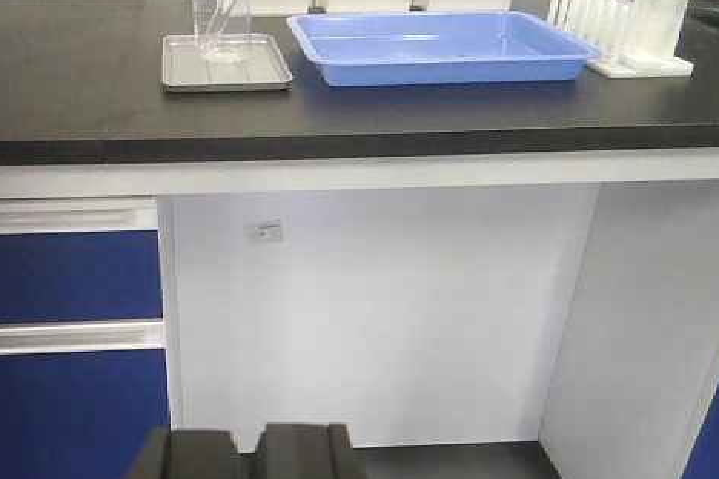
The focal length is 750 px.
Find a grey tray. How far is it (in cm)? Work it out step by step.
Position in the image: (186, 72)
Edge pixels: (163, 64), (283, 62)
Apparent span = √((283 − 163)² + (64 − 62)²) = 120 px
Real span ≈ 14.3 cm
Distance = focal length × real span ÷ apparent span = 750 × 14.3 ÷ 120 = 89.4 cm
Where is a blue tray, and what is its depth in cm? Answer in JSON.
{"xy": [409, 48], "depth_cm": 101.3}
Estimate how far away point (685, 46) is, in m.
0.994
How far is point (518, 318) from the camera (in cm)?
123.8
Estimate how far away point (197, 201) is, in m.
1.115
